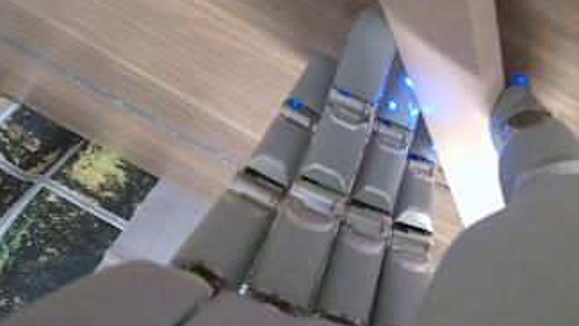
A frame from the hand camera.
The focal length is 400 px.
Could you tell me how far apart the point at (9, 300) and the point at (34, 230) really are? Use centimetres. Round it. About 9 cm, straight-line.
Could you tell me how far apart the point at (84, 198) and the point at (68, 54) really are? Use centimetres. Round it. About 46 cm, straight-line.
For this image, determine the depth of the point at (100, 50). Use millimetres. I'd say 219 mm.
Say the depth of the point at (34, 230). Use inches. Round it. It's roughly 25 in from the lens.
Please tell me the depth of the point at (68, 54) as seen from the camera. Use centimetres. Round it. Its depth is about 25 cm.
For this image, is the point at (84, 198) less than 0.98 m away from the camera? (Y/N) Y.
